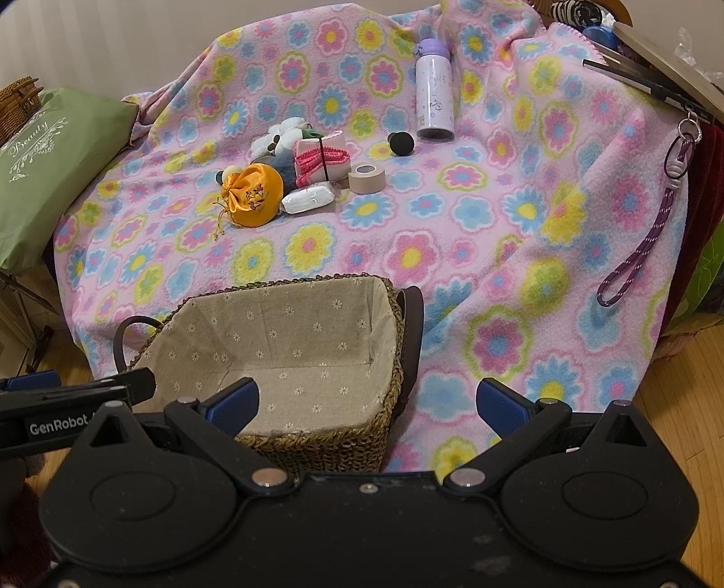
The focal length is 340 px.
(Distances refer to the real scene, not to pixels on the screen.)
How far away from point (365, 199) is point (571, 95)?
27.7 centimetres

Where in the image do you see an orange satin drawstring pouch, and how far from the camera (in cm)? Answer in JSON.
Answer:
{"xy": [254, 196], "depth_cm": 37.6}

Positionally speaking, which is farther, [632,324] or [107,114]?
[107,114]

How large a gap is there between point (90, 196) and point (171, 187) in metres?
0.179

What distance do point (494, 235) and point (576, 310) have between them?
11.7 centimetres

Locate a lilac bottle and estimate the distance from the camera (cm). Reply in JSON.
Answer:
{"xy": [435, 97], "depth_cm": 46.4}

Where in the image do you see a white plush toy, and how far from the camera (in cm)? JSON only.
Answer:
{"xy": [284, 135], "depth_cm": 47.4}

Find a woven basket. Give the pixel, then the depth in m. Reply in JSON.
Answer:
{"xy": [335, 441], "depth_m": 0.181}

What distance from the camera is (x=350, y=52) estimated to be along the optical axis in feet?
1.554

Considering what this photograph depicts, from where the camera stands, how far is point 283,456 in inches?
7.34

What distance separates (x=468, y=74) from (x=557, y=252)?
391 millimetres

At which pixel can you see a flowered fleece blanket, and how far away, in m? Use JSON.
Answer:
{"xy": [453, 253], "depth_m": 0.330}

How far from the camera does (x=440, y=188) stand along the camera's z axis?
0.403m

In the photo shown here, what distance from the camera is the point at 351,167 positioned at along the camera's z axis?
422mm

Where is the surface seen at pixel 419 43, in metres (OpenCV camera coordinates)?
(0.086, -0.454, 0.464)

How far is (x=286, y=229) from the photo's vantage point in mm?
377

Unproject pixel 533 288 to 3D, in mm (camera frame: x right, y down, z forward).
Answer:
(142, -10, 272)

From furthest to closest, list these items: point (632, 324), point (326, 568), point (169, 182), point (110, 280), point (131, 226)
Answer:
point (169, 182) → point (131, 226) → point (110, 280) → point (632, 324) → point (326, 568)

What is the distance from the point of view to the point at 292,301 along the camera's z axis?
33.6 cm

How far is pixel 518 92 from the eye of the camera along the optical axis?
14.44 inches

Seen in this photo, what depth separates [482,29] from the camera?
398 millimetres

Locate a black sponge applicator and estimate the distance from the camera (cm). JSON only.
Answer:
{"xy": [401, 143], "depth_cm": 48.1}

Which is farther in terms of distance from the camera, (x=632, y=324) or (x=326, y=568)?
(x=632, y=324)
